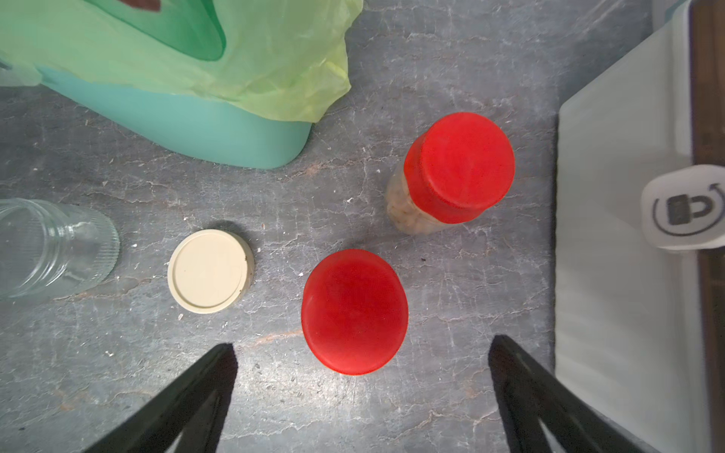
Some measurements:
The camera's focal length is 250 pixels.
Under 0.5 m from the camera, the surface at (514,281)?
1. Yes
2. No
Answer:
1
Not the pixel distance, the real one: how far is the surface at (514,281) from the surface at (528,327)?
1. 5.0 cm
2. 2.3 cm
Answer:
1
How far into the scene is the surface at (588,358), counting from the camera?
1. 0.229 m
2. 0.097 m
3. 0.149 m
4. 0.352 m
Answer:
1
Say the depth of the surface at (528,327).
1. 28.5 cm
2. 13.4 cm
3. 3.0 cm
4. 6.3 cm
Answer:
1
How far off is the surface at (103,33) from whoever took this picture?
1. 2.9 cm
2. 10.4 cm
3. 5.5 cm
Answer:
2
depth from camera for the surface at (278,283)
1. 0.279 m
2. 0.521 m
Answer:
1
